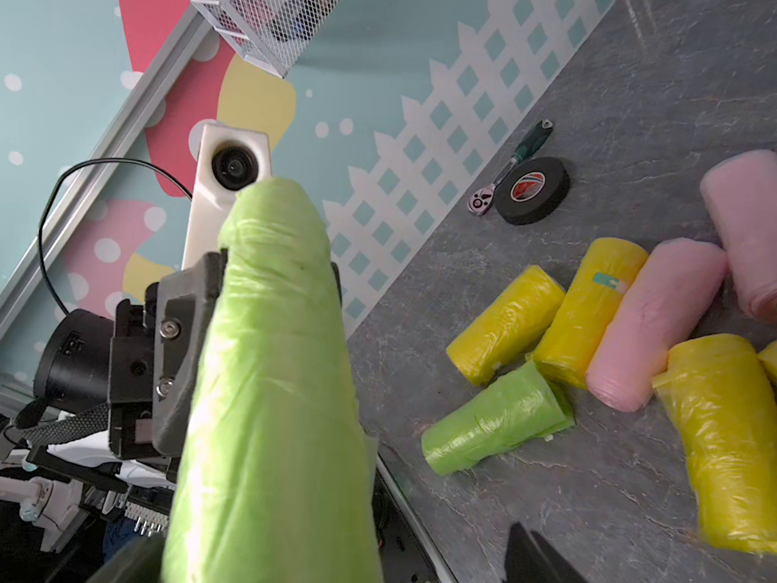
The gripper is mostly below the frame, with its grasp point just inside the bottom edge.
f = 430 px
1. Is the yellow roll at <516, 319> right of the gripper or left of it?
right
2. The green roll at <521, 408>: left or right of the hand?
right
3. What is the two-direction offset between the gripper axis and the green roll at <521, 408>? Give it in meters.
right: 0.176 meters and down: 0.156 meters
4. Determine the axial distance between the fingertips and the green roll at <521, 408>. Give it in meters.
0.266 meters
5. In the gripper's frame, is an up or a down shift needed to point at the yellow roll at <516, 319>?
down
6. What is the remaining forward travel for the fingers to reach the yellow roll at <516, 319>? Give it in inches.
13.6 inches
